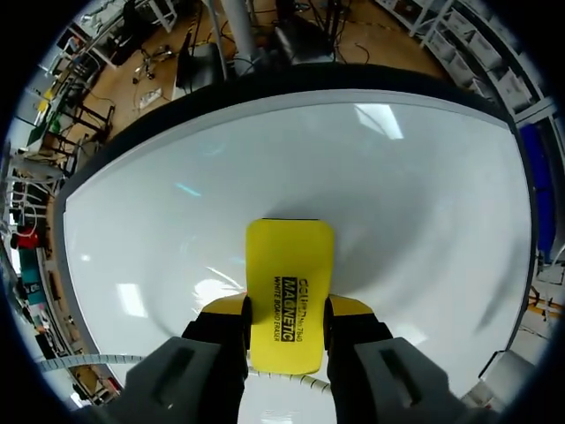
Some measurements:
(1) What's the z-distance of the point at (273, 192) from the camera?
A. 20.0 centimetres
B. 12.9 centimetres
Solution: B.
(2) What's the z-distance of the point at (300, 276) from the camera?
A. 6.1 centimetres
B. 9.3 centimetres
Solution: B.
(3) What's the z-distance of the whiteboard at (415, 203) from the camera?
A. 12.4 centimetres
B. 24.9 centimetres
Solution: A.
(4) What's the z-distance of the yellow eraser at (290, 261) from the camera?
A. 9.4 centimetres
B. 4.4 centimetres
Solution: A.
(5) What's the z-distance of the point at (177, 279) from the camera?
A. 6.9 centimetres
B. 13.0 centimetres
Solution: B.
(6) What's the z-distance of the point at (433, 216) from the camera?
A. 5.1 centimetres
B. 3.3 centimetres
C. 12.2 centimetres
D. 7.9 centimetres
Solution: C.
